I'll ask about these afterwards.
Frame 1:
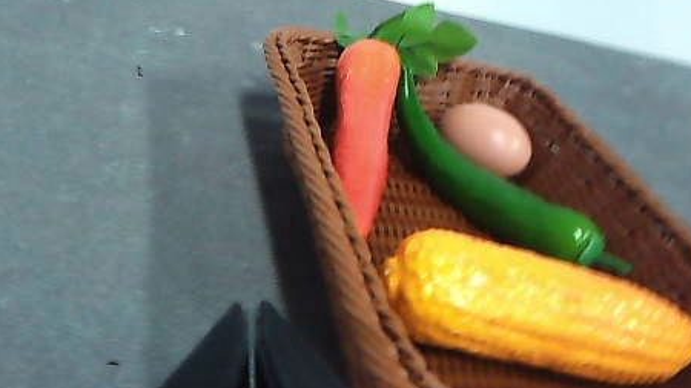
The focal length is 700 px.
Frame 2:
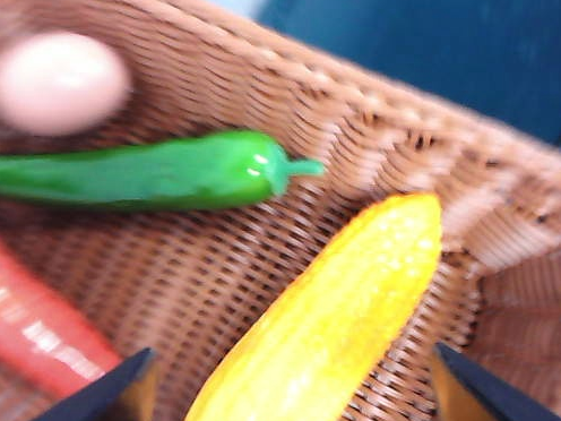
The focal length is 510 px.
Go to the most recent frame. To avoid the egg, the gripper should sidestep right.
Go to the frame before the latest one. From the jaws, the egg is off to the right as seen in the photo.
